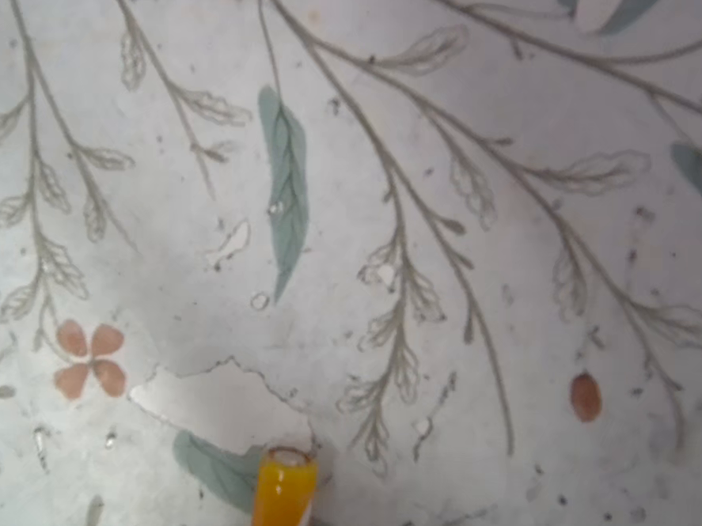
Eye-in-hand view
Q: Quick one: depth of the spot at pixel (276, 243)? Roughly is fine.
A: about 10 centimeters
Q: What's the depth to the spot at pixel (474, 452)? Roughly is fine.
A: about 10 centimeters
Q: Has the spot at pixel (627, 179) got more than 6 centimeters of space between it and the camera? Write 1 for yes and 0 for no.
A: 1
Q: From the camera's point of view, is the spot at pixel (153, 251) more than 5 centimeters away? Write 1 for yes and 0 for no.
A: 1
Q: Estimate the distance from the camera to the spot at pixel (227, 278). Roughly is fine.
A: about 10 centimeters
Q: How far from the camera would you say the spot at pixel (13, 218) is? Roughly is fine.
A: about 9 centimeters
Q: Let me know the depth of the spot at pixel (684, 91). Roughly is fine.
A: about 10 centimeters
